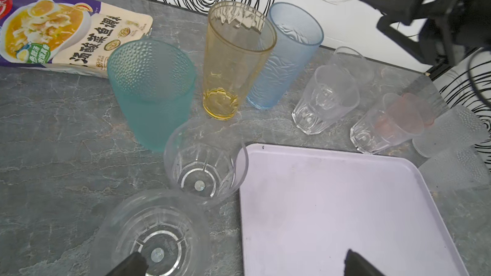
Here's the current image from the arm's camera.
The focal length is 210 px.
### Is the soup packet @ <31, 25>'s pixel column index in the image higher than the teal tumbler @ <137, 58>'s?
No

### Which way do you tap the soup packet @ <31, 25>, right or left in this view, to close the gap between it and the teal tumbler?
Right

